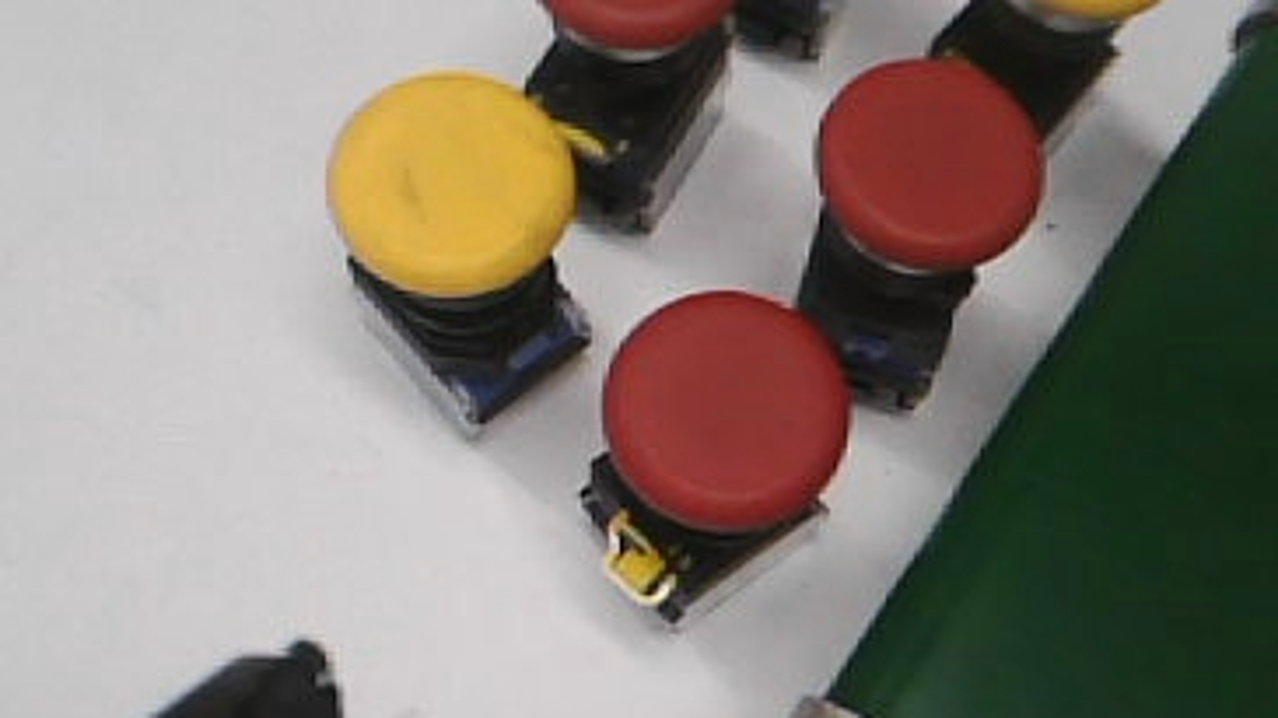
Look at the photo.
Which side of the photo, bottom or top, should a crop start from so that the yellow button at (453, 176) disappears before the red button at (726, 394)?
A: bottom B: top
B: top
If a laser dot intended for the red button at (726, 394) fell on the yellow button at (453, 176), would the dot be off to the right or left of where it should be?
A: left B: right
A: left
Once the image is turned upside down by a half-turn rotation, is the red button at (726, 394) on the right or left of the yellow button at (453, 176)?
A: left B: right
A: left
